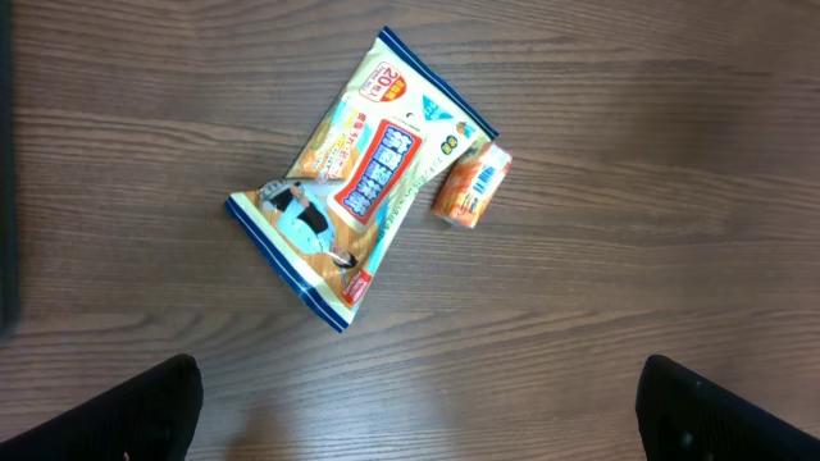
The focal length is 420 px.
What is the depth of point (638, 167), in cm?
45.0
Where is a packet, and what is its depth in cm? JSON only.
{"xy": [320, 218], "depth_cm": 32.8}
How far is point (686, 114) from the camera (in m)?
0.461
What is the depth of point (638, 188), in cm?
45.2
